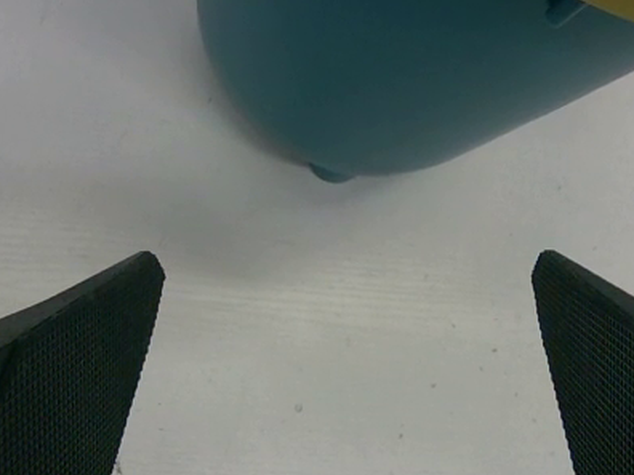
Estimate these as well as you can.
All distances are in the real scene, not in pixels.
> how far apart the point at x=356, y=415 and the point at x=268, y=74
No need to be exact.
Approximately 21 centimetres.
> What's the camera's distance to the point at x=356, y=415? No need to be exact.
Roughly 37 centimetres from the viewpoint.
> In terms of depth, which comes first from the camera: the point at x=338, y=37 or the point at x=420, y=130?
The point at x=338, y=37 sits closer.
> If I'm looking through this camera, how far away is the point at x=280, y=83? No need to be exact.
It's about 28 centimetres away.
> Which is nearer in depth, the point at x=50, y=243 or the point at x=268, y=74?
Should be the point at x=268, y=74.
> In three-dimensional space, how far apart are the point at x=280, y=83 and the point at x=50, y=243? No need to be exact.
I'd say 16 centimetres.
